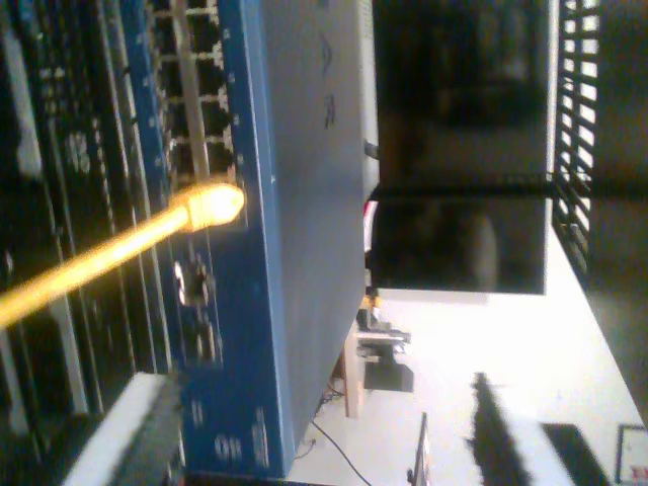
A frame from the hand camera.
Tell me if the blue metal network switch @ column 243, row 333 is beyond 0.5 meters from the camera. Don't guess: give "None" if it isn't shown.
no
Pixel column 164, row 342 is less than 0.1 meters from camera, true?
no
